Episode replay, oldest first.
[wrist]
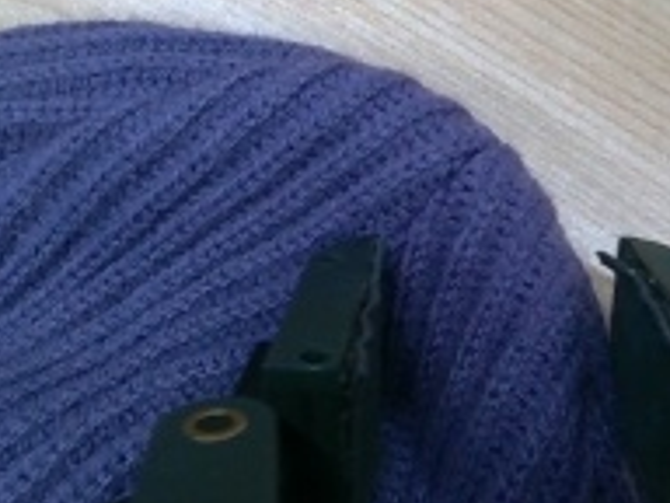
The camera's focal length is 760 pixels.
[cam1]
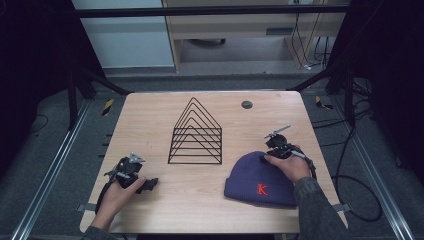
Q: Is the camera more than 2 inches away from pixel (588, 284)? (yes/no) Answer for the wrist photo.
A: yes
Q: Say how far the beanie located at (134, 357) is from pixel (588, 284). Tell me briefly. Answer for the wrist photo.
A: The Euclidean distance from the beanie located at (134, 357) to pixel (588, 284) measures 2.3 inches.
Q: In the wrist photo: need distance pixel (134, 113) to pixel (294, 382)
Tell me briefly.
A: The Euclidean distance from pixel (134, 113) to pixel (294, 382) measures 2.0 inches.
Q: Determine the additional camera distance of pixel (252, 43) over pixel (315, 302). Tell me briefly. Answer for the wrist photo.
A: The camera's distance to pixel (252, 43) is greater than its distance to pixel (315, 302) by 1.1 inches.
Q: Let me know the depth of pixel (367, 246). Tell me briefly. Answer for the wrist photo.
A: From where the picture was taken, pixel (367, 246) is about 3.7 inches away.
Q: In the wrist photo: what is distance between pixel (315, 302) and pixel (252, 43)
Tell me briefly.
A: Between pixel (315, 302) and pixel (252, 43), the distance is 1.8 inches.
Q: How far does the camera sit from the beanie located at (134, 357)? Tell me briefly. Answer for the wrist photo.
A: The camera sees the beanie located at (134, 357) at a depth of 3.9 inches.
